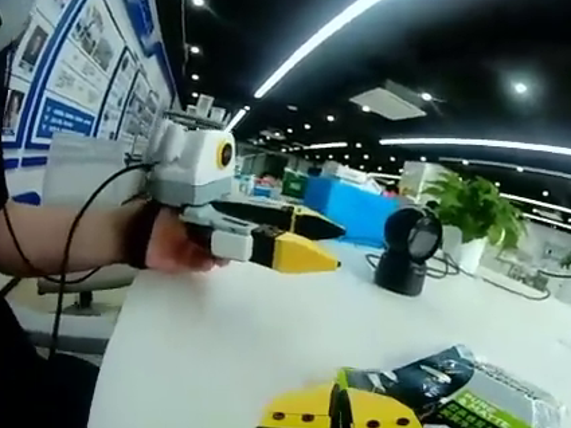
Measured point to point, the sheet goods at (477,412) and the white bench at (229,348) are 6.8 inches apart.
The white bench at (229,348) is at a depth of 7.3 inches.
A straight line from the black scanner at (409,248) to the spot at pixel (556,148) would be 164.8 inches long.
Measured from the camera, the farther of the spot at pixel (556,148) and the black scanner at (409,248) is the spot at pixel (556,148).
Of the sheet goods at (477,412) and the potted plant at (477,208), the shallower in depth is the sheet goods.
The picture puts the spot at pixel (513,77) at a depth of 83.5 inches.
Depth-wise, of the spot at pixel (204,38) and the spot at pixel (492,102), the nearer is the spot at pixel (492,102).
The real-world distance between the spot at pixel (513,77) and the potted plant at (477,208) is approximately 109.8 inches.
